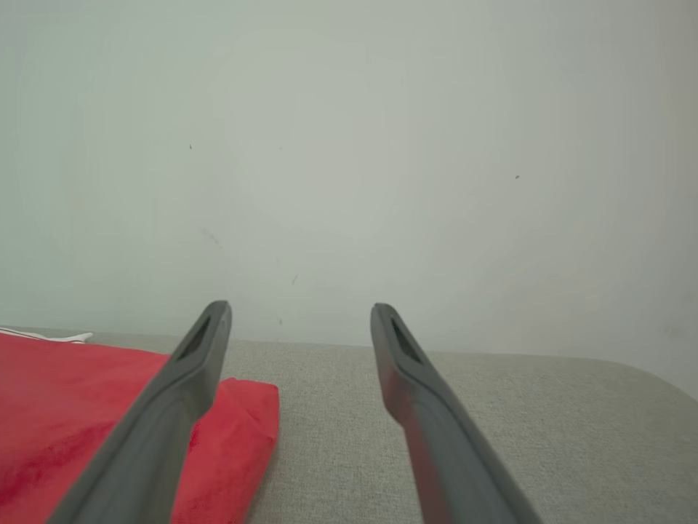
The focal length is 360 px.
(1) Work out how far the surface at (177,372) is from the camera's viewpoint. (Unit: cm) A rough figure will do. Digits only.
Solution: 8
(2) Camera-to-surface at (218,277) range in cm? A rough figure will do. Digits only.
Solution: 67
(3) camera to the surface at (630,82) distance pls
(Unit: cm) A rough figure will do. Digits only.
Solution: 58
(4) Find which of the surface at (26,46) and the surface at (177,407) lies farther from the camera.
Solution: surface at (26,46)
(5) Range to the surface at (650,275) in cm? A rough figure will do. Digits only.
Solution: 68
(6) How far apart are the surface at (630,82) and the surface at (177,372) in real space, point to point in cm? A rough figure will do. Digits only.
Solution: 75
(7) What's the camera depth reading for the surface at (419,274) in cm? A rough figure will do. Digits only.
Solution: 67
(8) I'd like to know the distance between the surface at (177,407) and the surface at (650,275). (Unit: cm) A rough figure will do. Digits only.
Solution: 83
